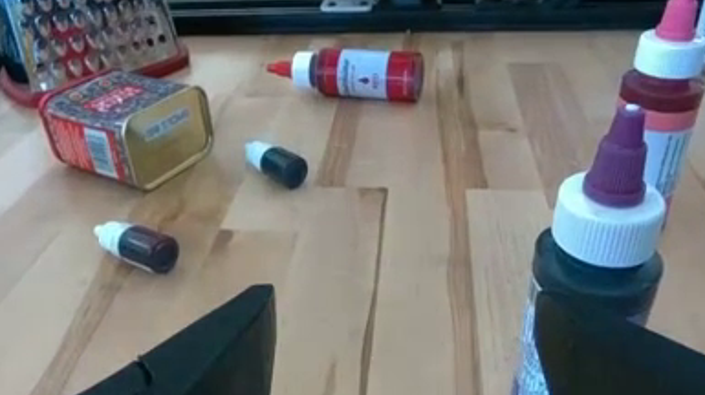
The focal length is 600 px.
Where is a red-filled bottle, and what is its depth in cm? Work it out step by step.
Pixel: (663, 86)
Edges: (624, 76), (702, 97)
Span in pixels = √((702 - 624)² + (97 - 76)²) = 81 px
Actual span ≈ 3.4 cm
Distance = focal length · actual span / span in pixels = 600 · 3.4 / 81 = 25.2 cm
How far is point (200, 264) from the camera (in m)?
0.29
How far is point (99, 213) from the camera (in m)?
0.34
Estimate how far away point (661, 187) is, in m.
0.28
